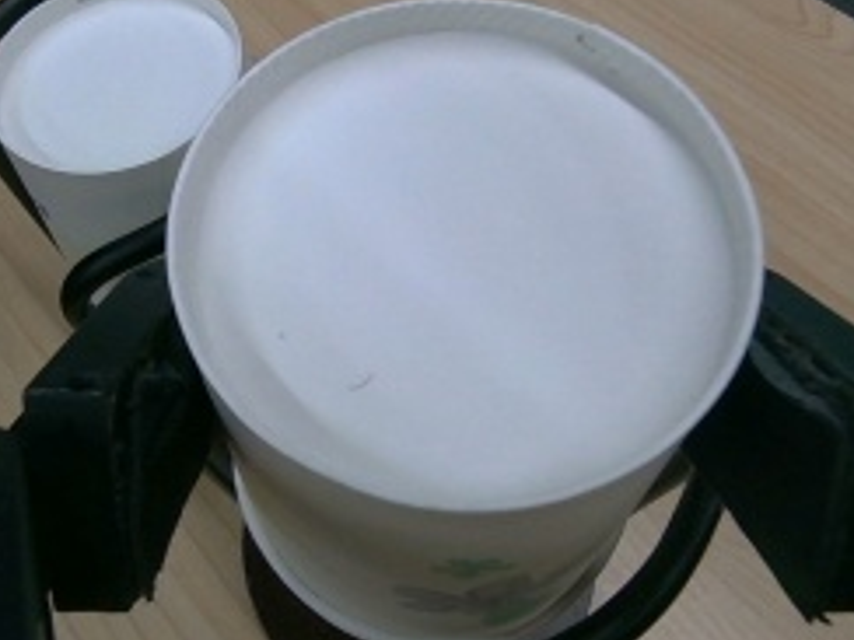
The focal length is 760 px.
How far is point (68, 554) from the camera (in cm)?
6.8
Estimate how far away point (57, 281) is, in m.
0.290
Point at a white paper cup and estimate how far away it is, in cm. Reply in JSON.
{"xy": [117, 64], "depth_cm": 15.6}
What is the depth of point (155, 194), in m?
0.147
